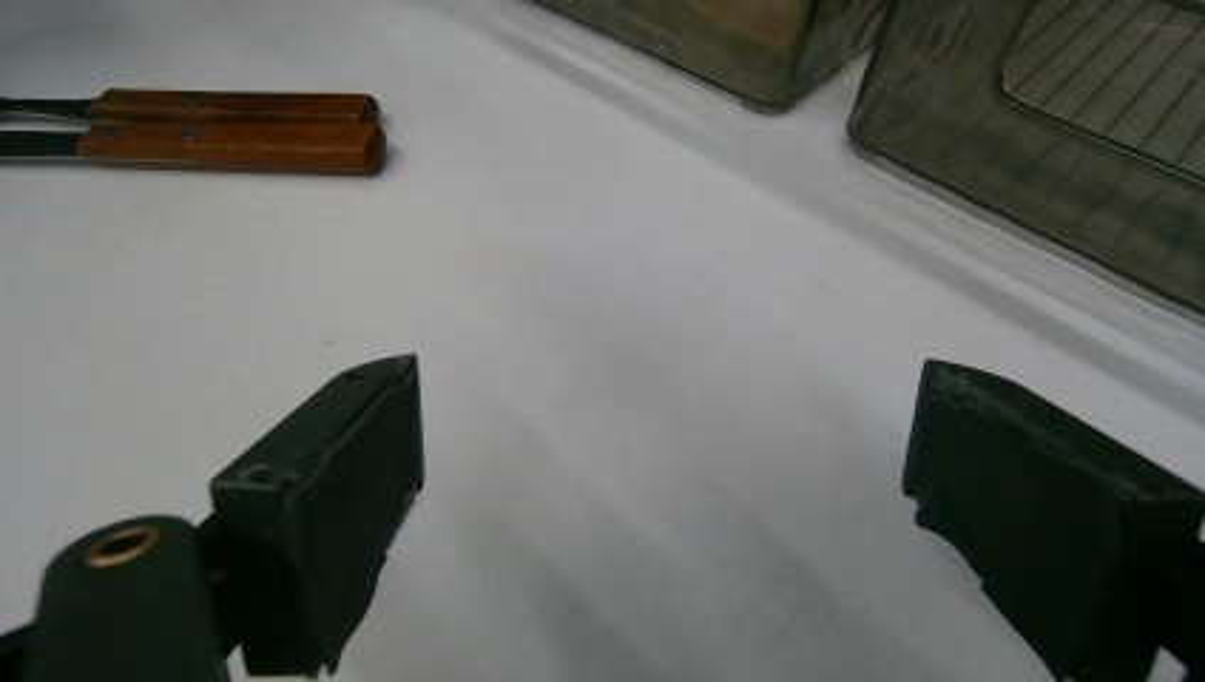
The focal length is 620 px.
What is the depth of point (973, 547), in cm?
8.0
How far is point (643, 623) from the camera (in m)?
0.112
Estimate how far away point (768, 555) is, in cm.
11.9
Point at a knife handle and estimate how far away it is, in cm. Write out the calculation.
Position in the image: (294, 149)
Edges: (78, 149), (385, 149)
Size in pixels = 385 - 78 = 307 px
Physical size ≈ 9.9 cm
Depth = focal length * physical size / size in pixels = 620 * 9.9 / 307 = 20.0 cm
